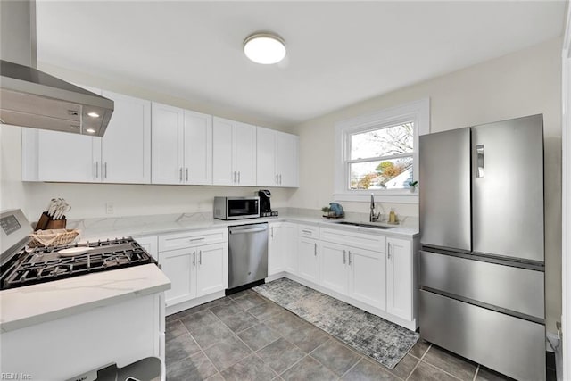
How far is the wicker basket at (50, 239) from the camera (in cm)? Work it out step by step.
Edges: (29, 237), (78, 235)
True span ≈ 34.3 cm
Apparent span = sqrt((78 - 29)^2 + (237 - 235)^2) = 49 px
Focal length ≈ 240 px
Distance from the camera = focal length * true span / apparent span = 240 * 34.3 / 49 = 168.0 cm
